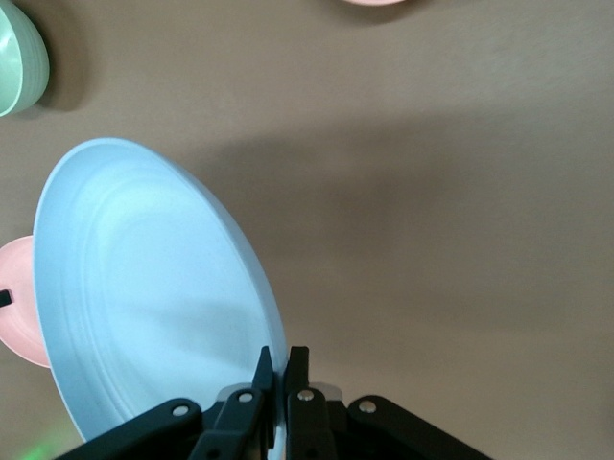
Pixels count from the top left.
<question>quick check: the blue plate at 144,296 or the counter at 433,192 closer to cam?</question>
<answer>the blue plate</answer>
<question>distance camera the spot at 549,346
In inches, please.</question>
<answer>about 13.9 inches</answer>
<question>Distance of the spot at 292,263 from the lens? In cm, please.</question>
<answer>about 41.8 centimetres</answer>
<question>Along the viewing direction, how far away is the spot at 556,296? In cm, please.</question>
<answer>about 33.7 centimetres</answer>
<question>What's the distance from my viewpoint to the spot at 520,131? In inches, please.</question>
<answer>about 12.1 inches</answer>
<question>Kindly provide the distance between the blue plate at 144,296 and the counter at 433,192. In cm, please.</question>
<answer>about 25.8 centimetres</answer>
